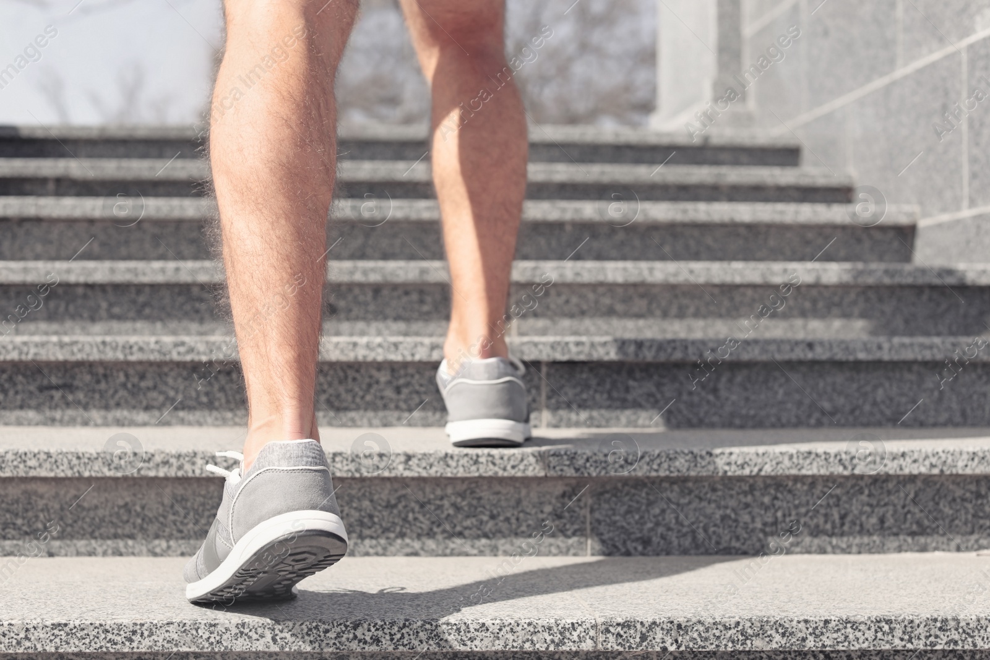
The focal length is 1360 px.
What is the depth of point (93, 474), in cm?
170.8
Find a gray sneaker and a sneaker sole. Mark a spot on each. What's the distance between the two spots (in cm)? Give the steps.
Gray sneaker: pixel (268, 527), depth ~ 131.7 cm
Sneaker sole: pixel (273, 558), depth ~ 133.7 cm
Offset in the image plane ~ 3.3 cm
Depth offset = 133.7 - 131.7 = 2.0 cm
Distance = sqrt(offset in the image plane**2 + depth offset**2) = sqrt(3.3**2 + 2.0**2) = 3.9 cm
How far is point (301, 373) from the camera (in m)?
1.38
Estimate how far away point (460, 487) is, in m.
1.75
